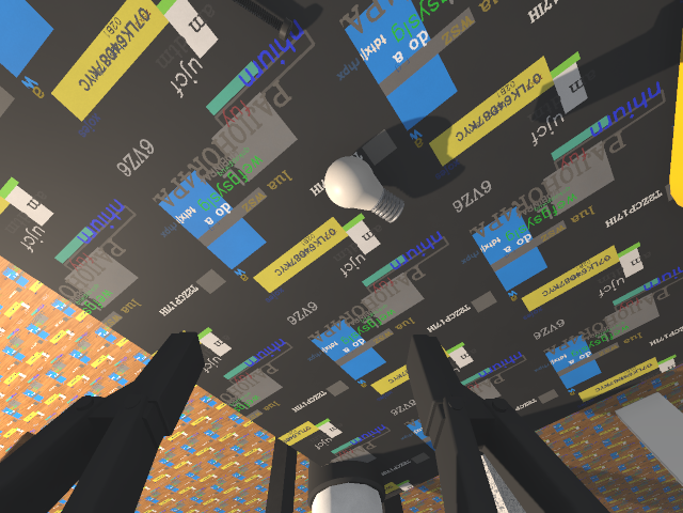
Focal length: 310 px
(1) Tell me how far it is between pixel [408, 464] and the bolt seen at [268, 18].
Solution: I get 16.9 inches.
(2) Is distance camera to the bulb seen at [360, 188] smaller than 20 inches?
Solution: Yes
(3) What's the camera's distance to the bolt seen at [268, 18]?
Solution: Estimated at 6.1 inches.
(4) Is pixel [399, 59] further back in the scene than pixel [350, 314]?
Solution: No
